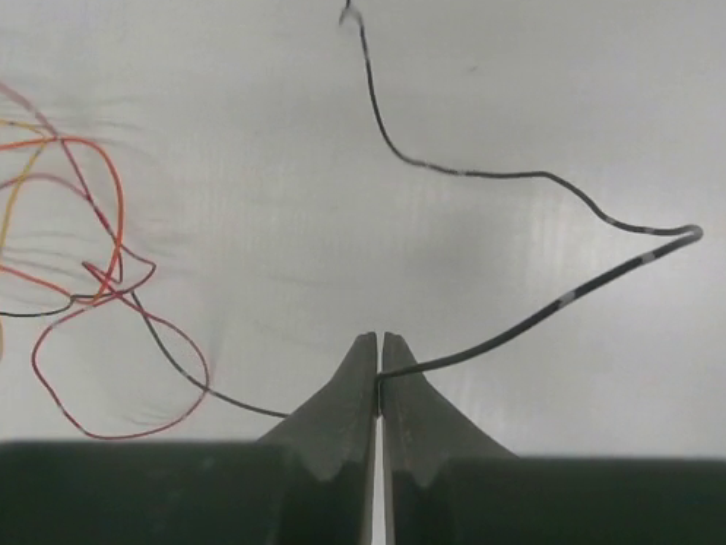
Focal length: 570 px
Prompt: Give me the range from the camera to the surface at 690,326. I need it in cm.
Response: 23.9

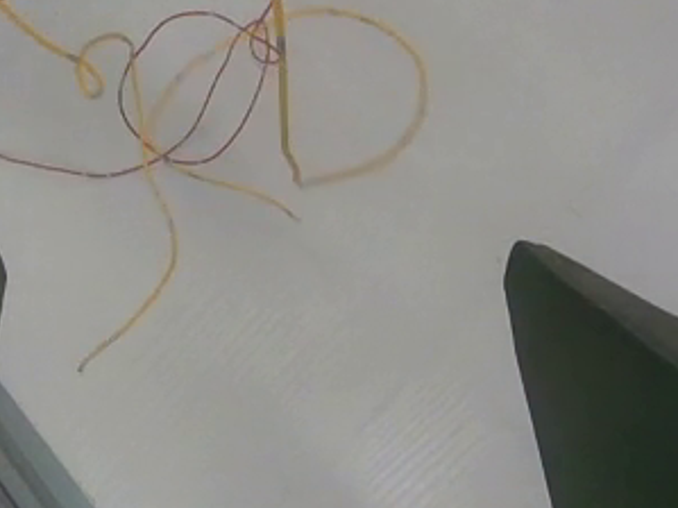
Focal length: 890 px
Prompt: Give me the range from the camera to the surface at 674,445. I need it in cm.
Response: 9.6

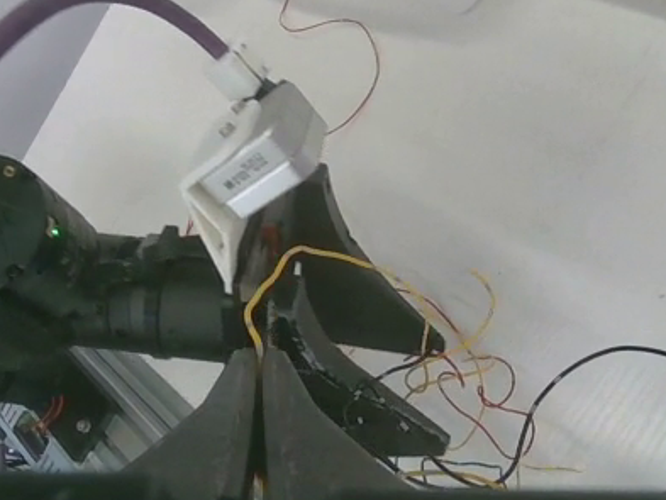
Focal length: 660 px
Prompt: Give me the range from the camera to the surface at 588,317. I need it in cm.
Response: 44.4

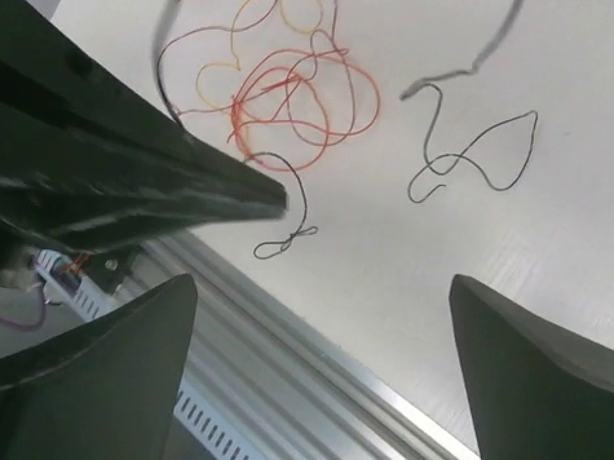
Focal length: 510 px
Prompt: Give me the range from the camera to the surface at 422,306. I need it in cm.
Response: 43.8

